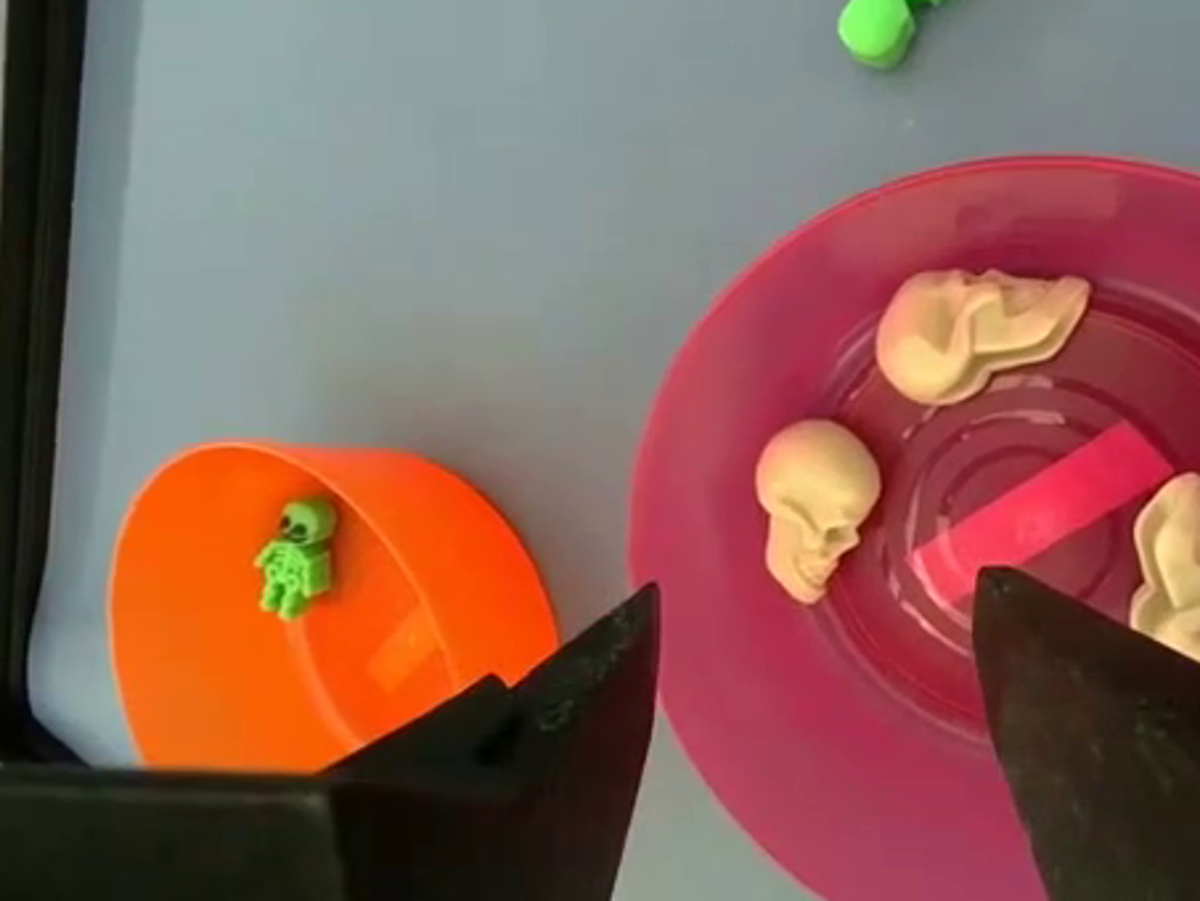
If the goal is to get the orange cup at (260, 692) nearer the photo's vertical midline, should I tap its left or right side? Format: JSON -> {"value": "left"}
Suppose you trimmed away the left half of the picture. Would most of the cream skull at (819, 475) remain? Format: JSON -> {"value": "yes"}
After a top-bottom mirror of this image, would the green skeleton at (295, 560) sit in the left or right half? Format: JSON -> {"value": "left"}
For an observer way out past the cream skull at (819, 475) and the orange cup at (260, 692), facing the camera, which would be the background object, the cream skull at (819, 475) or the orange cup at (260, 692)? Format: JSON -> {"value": "the cream skull"}
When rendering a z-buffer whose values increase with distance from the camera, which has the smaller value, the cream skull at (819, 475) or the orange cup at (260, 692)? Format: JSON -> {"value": "the cream skull"}
